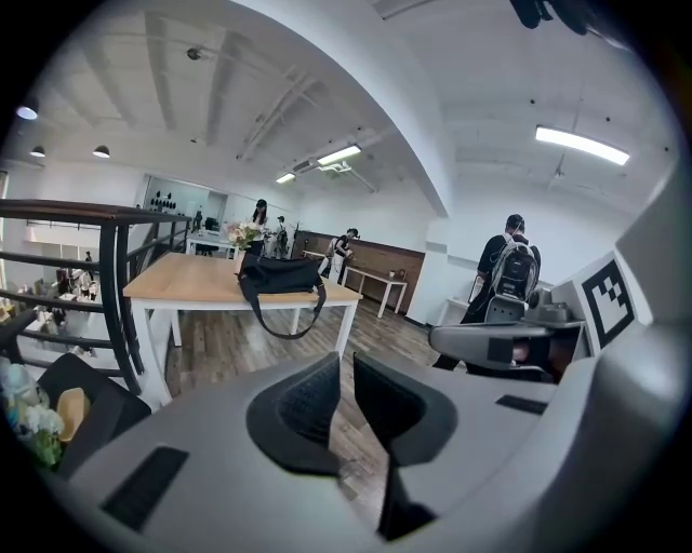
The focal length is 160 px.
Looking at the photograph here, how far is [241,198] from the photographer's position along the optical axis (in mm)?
5023

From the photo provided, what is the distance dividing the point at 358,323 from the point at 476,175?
3.43 meters

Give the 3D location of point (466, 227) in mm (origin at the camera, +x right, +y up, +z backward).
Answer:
(2120, 849, -2442)

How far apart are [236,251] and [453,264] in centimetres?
365.9

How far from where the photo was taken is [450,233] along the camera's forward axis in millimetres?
2596

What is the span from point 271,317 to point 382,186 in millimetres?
3857

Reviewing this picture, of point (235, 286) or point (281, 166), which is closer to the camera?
point (235, 286)

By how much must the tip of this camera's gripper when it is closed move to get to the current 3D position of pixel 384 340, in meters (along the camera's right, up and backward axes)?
(0.513, -0.847, -2.008)

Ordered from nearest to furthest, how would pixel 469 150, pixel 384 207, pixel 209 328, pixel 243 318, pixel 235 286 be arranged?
pixel 235 286 → pixel 209 328 → pixel 243 318 → pixel 469 150 → pixel 384 207

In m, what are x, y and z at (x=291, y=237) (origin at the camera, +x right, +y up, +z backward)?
(-2.138, 1.494, -6.087)

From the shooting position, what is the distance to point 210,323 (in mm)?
1333

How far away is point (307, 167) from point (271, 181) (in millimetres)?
2919

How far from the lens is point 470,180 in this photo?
235.5 centimetres

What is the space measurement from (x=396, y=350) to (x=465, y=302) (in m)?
1.50

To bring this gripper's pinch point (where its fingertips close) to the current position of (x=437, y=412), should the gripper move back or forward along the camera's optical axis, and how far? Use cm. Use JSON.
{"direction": "back", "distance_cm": 6.7}

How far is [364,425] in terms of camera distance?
83.6 centimetres

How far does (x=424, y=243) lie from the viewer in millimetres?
3142

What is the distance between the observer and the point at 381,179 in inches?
150.57

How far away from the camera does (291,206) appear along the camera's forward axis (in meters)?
6.08

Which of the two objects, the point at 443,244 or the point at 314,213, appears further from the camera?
the point at 314,213

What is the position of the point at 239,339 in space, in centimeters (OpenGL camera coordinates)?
(-99.0, -59.9, -130.0)

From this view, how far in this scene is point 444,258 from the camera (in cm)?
276.4

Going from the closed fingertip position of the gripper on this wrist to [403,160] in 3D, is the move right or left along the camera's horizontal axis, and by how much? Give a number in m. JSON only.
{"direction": "right", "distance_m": 0.605}

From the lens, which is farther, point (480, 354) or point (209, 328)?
point (209, 328)

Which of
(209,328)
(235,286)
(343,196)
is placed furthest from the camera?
(343,196)

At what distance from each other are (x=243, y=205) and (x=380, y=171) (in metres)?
4.85

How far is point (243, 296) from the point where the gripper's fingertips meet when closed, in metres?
0.63
